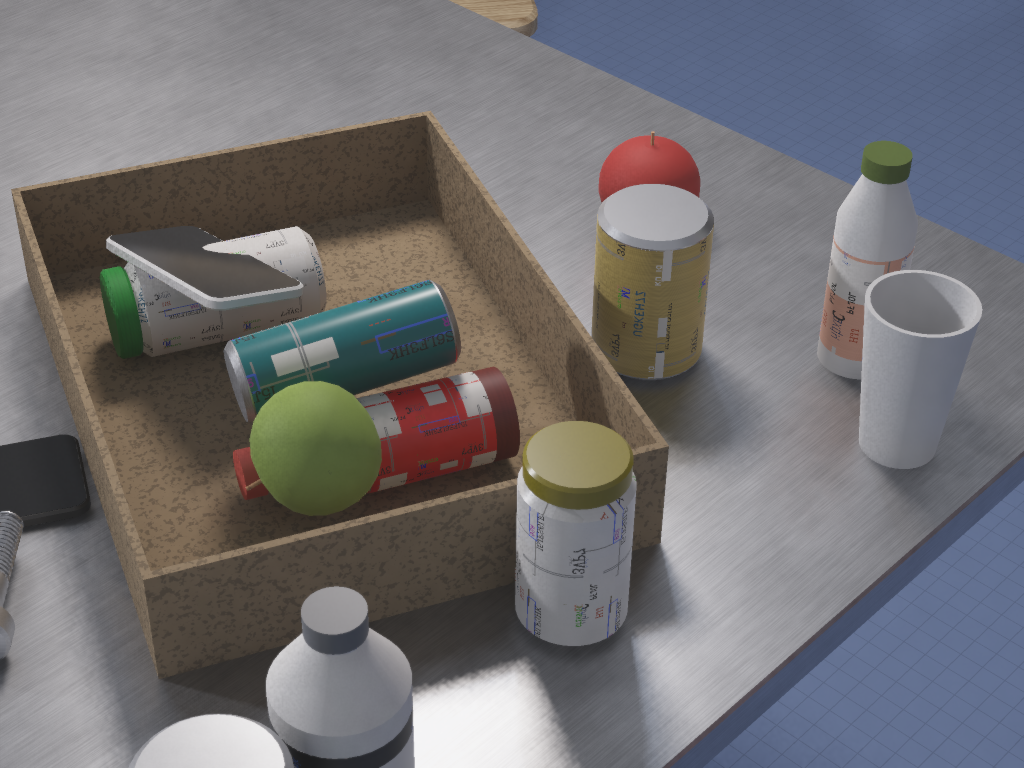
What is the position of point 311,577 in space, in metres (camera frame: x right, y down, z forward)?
(-0.108, 0.105, 0.992)

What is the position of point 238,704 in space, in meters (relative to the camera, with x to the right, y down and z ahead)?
(-0.146, 0.171, 0.981)

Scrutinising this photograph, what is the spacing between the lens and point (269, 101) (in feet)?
4.87

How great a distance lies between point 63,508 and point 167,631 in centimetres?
15.1

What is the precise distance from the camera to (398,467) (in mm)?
1082

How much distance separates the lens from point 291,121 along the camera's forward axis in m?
1.46

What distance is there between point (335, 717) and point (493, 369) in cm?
33.7

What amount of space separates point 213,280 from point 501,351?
0.20 meters

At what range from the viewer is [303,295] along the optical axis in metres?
1.20

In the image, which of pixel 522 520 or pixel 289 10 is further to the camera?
pixel 289 10

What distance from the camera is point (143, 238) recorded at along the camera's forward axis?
47.60 inches

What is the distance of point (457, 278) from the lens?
128.7 centimetres

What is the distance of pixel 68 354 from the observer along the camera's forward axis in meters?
1.10

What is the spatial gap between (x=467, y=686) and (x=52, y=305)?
36.4cm

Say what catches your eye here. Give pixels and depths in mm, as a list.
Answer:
- cup (912, 362): 1077 mm
- phone (204, 268): 1162 mm

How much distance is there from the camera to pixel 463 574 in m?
1.03

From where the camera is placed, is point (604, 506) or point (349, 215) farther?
point (349, 215)
